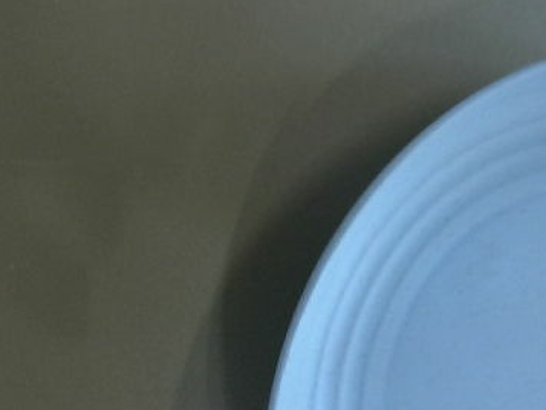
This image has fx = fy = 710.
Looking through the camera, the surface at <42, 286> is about 0.195 m away.
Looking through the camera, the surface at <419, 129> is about 0.215 m away.
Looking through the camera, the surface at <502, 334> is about 0.230 m away.
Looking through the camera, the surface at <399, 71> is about 0.210 m away.
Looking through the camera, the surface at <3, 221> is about 0.190 m away.
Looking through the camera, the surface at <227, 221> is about 0.205 m away.
